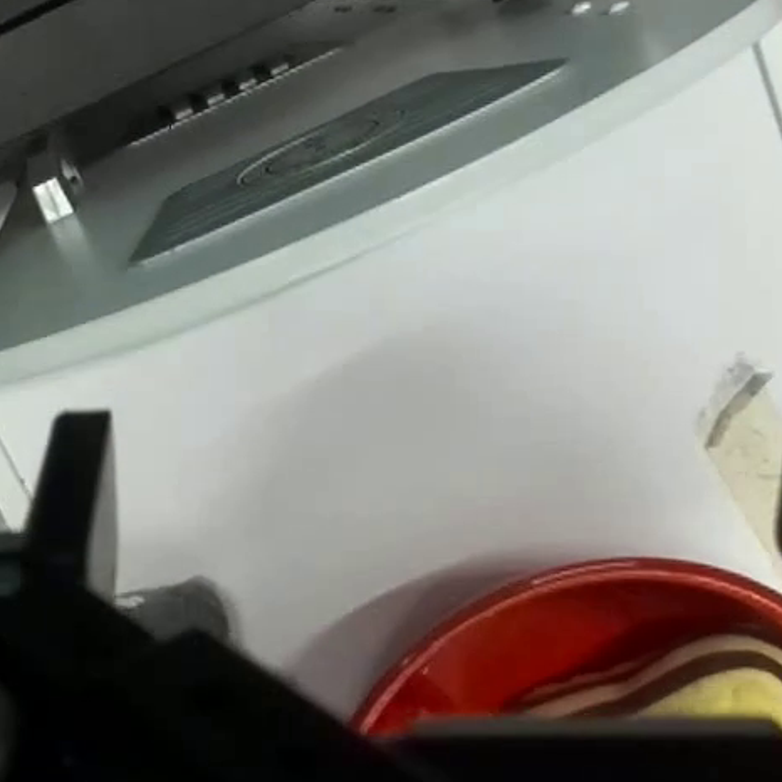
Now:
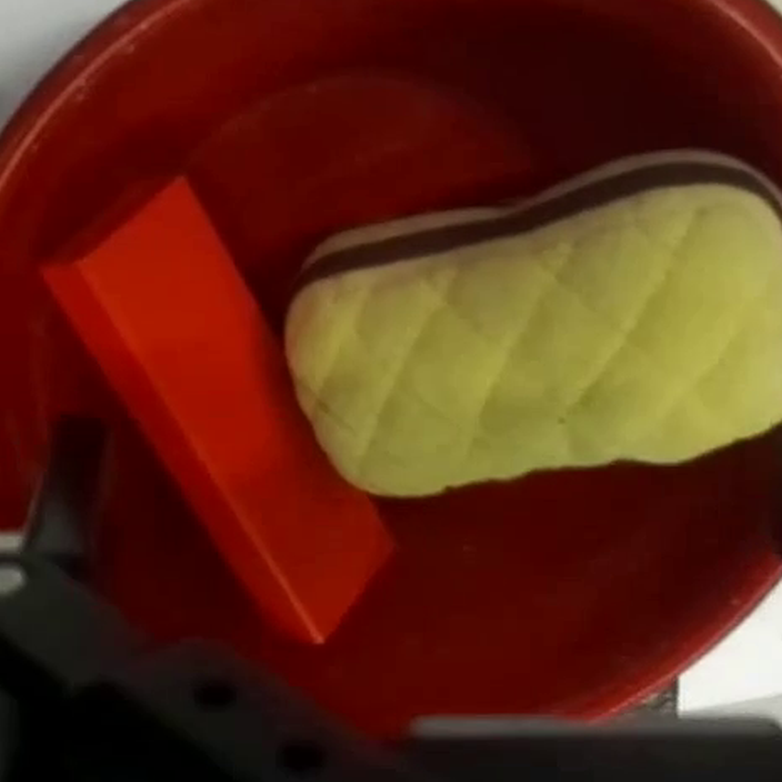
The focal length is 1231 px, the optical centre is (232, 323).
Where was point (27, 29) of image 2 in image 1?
[304, 636]
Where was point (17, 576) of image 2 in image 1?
on the gripper
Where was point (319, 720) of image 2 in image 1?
on the gripper
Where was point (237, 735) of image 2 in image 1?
on the gripper
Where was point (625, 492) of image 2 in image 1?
out of view
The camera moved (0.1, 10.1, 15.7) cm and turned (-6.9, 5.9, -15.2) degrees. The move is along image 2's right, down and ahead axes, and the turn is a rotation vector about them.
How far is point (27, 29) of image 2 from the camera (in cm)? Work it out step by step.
Match in image 1: (304, 636)
Lens distortion: small
With the camera's turn undone = (304, 636) rotated by (6.9, -5.9, 15.2) degrees = (115, 475)
Disparity in y = 475 − 29 = 446 px
Pixels from centre = 475 − 323 = 152 px
Depth = (focal length × move down − pixels from centre × move ahead) / disparity = (1231 × 10.1 − 152 × 15.7) / 446 = (12433.1 − 2386.4) / 446 = 10046.7 / 446 = 22.5 cm
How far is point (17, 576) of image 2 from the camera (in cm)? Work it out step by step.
Match in image 1: it moves with the camera, so can't triangulate
Depth ≈ 11.5 cm
